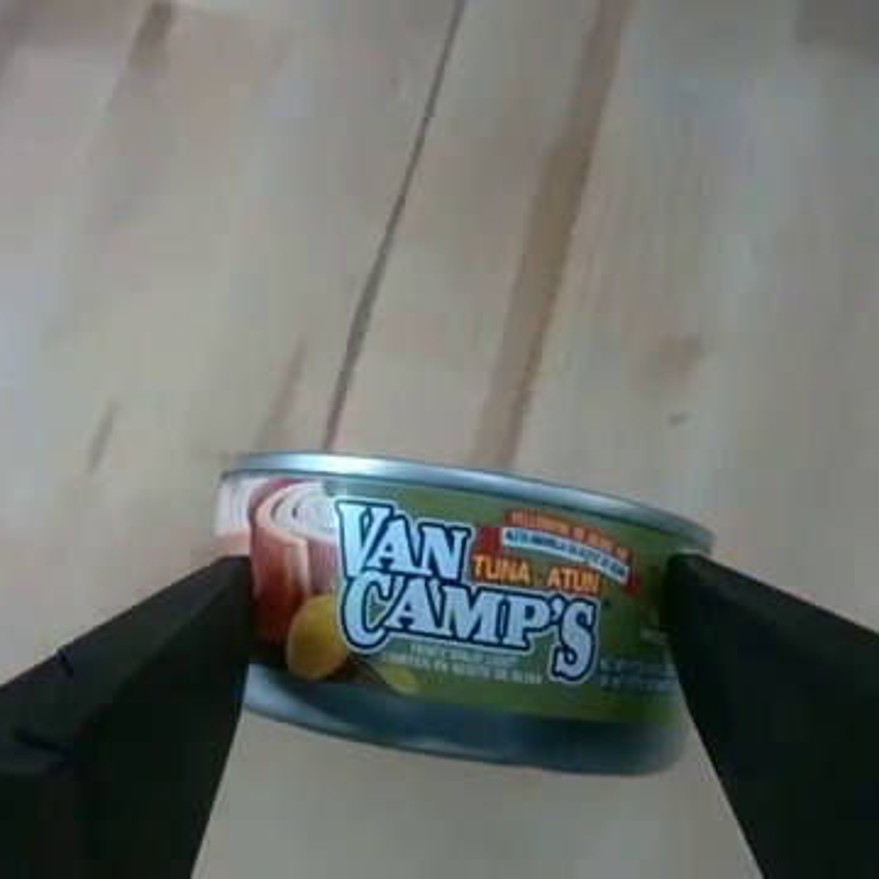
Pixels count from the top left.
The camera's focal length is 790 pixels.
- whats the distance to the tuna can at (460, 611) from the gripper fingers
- Straight-line range from the fingertips to the tuna can at (460, 611): 16 mm.
